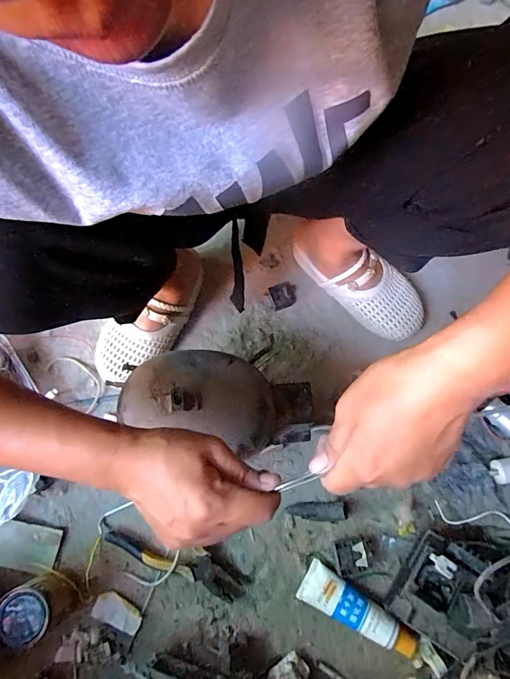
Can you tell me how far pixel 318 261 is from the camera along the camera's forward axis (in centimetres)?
61.9

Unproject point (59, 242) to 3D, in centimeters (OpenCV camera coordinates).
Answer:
(-11.9, -5.8, 24.4)

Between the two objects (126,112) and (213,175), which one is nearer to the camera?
(126,112)

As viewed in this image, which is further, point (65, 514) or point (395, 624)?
point (65, 514)

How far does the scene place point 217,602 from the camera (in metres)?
0.514

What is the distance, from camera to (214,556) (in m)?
0.524

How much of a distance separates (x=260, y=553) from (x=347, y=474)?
13.79 inches

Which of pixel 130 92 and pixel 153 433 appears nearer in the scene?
pixel 130 92

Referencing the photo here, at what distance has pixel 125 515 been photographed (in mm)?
561

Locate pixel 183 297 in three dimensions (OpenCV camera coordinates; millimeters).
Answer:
(-107, -61, 597)

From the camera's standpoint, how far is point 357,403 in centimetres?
25.7

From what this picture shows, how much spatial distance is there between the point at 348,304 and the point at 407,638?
45.9 centimetres

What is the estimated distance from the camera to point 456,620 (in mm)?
446

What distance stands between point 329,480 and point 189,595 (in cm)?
37.3

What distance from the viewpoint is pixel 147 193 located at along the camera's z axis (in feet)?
0.665

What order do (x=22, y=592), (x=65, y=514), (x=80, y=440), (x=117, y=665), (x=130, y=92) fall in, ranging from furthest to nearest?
(x=65, y=514) → (x=117, y=665) → (x=22, y=592) → (x=80, y=440) → (x=130, y=92)

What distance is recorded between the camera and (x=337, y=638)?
0.495 m

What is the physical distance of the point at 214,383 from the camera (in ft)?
1.468

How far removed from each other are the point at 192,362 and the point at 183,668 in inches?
14.41

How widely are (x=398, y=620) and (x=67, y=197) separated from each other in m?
0.579

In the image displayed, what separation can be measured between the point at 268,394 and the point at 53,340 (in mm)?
391

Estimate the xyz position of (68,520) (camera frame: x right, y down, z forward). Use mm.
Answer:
(-267, 260, 553)

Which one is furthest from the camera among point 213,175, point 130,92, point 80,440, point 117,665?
point 117,665
